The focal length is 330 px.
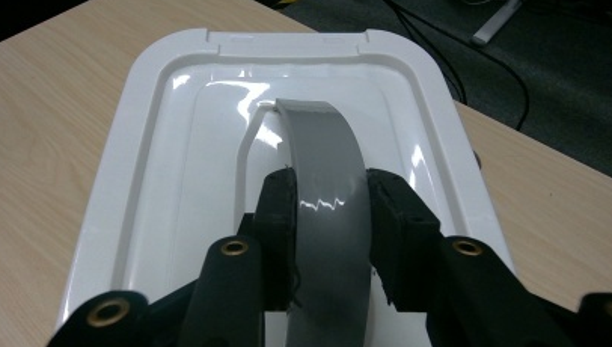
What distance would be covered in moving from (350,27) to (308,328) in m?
1.628

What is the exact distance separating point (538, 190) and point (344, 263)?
0.347 metres

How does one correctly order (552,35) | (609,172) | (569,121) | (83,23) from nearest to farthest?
(83,23) < (609,172) < (569,121) < (552,35)

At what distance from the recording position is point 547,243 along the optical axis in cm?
31.4

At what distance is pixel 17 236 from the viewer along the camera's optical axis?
0.290 metres

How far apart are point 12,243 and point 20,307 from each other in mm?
61

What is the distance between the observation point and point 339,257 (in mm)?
91

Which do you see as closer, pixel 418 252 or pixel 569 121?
pixel 418 252

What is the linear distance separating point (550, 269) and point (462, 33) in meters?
1.549

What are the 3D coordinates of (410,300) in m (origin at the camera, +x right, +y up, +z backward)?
(0.025, -0.031, -0.079)

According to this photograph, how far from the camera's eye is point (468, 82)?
1.374 metres

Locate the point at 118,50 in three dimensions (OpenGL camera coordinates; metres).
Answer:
(-0.247, 0.161, -0.424)

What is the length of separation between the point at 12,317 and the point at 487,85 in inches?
61.76

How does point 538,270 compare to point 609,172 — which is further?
point 609,172

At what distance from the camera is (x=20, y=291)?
26.4 cm

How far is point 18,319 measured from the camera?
254 millimetres

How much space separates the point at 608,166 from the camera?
116.8 cm

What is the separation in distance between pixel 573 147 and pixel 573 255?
3.854ft

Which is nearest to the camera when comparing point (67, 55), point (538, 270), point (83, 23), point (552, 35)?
point (538, 270)

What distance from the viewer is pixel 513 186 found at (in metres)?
0.347

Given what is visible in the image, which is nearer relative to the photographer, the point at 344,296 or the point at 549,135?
the point at 344,296

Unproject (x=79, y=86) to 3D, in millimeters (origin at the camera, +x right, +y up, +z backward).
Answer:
(-272, 104, -387)

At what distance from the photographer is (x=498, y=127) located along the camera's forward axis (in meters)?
0.393
